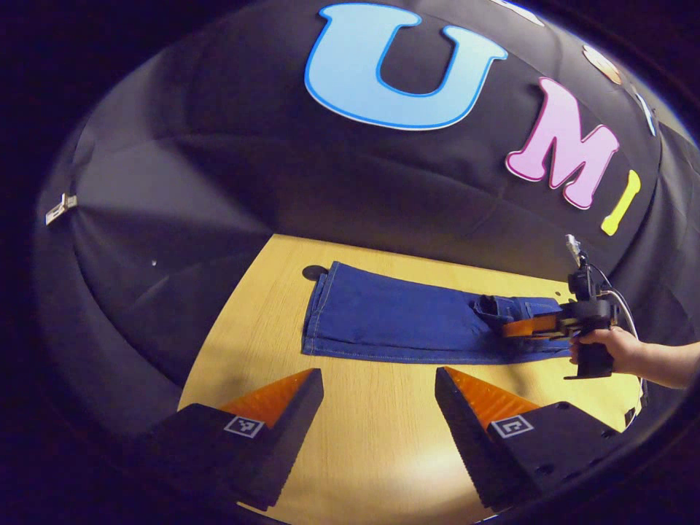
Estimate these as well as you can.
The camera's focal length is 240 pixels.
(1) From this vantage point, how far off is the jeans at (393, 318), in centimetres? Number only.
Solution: 39.6
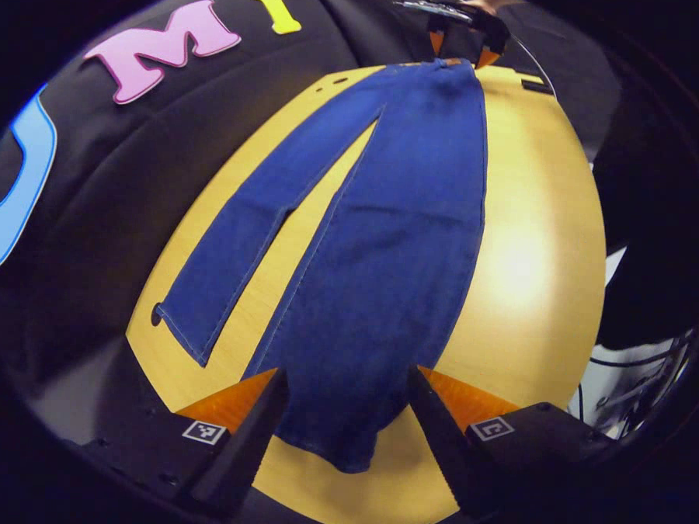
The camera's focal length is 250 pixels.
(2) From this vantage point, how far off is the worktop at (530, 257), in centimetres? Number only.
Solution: 21.2
